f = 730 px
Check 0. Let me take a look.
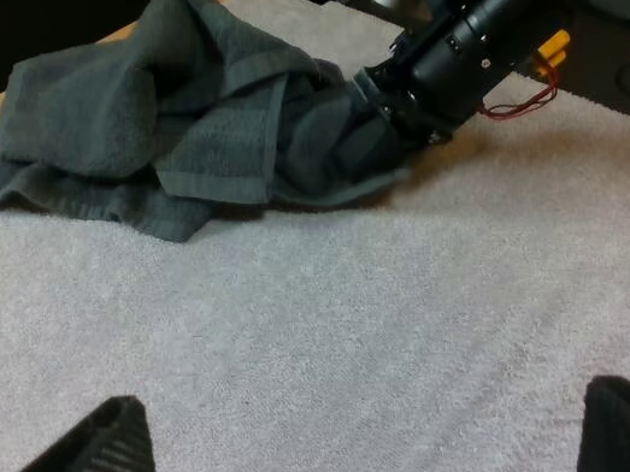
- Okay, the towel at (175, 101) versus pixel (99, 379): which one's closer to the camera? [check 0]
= pixel (99, 379)
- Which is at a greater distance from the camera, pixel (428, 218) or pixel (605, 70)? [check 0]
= pixel (605, 70)
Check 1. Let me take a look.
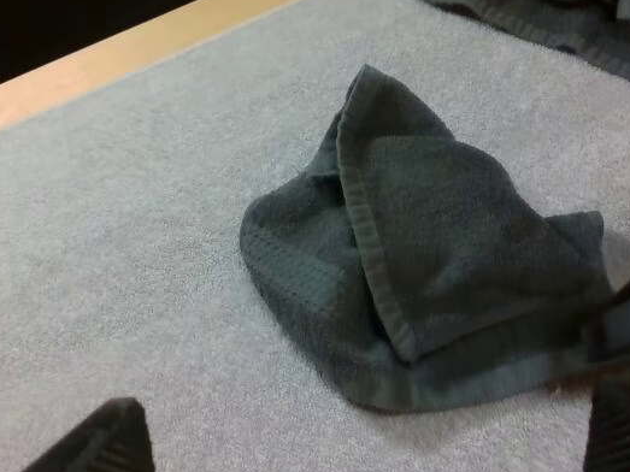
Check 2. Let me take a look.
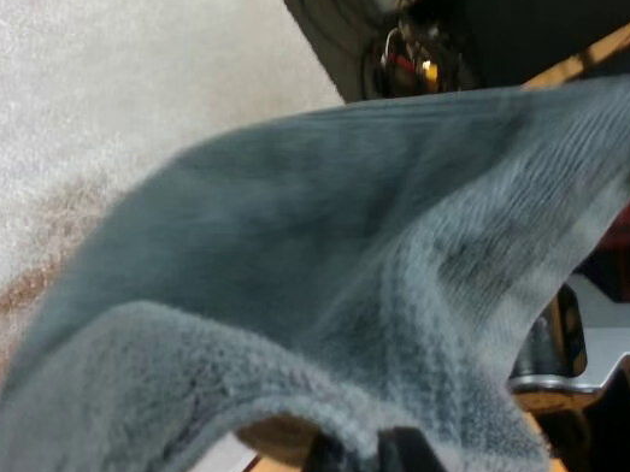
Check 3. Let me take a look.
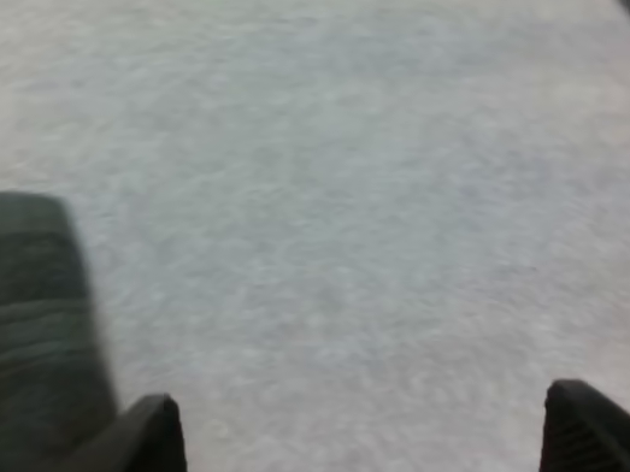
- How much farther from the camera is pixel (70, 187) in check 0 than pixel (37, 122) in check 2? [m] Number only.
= 0.112
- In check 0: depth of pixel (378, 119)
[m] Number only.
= 0.543
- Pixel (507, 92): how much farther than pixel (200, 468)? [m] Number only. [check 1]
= 0.118
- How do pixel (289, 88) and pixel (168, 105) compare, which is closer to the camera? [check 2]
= pixel (168, 105)
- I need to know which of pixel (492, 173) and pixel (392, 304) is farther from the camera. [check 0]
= pixel (492, 173)
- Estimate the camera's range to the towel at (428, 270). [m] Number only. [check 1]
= 0.397
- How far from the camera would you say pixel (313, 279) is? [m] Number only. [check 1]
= 0.404
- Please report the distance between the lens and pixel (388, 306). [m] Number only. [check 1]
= 0.390
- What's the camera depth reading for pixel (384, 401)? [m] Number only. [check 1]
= 0.381
